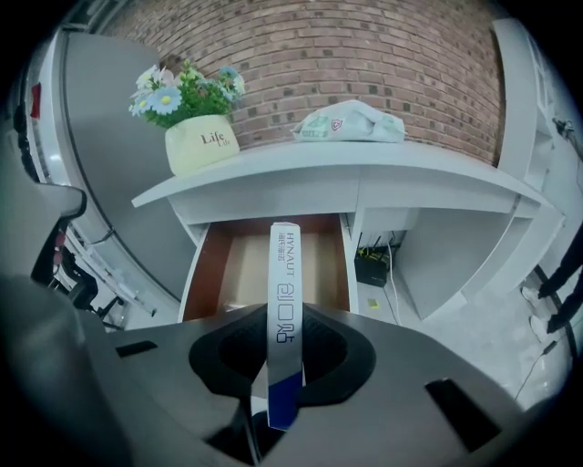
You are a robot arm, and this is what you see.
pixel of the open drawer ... (x=202, y=273)
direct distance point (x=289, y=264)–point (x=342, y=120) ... 7.8 inches
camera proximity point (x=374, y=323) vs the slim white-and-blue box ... point (x=374, y=323)
